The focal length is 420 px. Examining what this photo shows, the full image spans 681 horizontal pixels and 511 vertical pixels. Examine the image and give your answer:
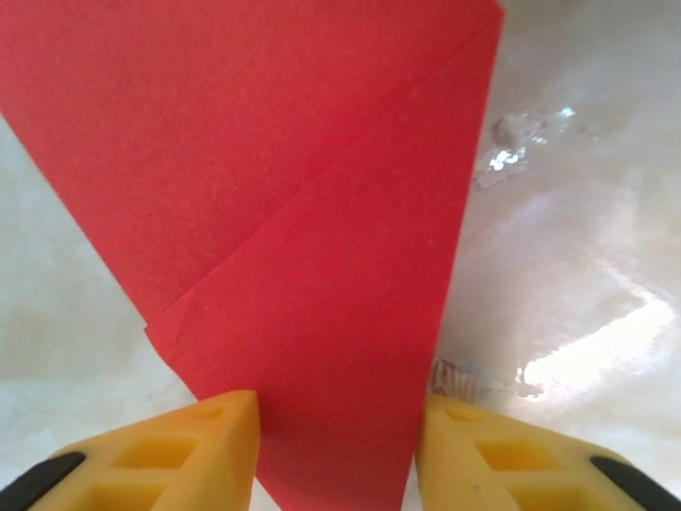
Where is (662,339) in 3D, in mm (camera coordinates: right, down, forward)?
(70, 17, 88)

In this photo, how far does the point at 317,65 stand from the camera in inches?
3.30

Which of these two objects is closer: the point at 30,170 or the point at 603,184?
the point at 603,184

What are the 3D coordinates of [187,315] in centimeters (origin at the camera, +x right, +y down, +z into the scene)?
(-3.5, 1.4, 10.1)

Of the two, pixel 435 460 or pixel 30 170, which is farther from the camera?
pixel 30 170

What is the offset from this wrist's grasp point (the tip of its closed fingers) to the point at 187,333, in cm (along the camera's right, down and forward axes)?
(-3.6, -1.6, 0.8)

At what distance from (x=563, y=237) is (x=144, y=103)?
98mm

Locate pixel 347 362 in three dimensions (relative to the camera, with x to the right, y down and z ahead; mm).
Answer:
(3, 22, 90)

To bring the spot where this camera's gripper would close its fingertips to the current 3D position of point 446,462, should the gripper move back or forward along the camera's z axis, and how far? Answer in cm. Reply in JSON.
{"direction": "back", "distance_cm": 2.5}

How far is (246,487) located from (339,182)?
0.207 feet

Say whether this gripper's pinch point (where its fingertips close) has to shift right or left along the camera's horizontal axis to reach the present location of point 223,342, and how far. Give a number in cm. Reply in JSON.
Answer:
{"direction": "left", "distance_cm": 2.6}

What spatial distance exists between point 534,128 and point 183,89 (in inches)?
3.00

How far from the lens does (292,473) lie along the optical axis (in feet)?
0.328

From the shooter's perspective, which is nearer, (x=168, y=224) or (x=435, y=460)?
(x=435, y=460)

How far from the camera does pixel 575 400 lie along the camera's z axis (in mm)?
92

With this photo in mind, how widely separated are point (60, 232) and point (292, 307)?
69mm

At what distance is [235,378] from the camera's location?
0.098 meters

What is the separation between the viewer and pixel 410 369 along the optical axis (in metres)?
0.086

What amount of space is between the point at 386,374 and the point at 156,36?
8.8 centimetres

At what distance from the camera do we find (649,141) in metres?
0.083

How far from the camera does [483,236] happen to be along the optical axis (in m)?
0.091

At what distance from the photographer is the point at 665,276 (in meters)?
0.086

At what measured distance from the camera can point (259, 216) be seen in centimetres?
9.4

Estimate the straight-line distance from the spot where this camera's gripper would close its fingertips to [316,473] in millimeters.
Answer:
17

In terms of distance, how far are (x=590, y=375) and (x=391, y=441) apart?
46 mm
